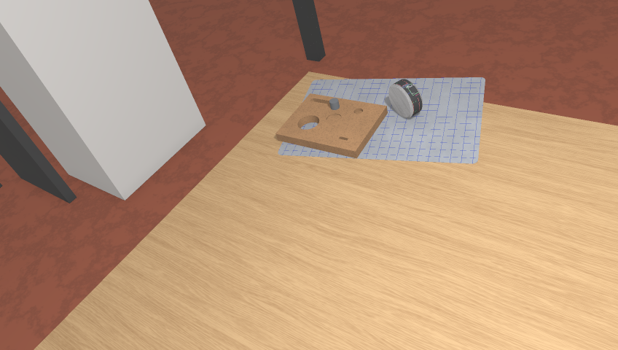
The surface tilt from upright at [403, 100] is 1°.
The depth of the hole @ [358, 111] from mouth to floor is 0.8 centimeters.
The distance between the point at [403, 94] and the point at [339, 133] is 16.4 centimeters.
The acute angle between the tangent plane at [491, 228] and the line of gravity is 90°.
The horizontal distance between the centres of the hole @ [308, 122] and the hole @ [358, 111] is 12.1 centimeters.
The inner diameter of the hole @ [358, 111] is 2.2 centimeters.
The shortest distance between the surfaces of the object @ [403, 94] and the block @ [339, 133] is 1.2 centimeters.
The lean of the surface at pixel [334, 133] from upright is 90°.
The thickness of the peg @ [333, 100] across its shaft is 2.2 centimeters.
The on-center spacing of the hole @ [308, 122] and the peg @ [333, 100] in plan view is 7.8 centimeters.
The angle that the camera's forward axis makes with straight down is 48°.
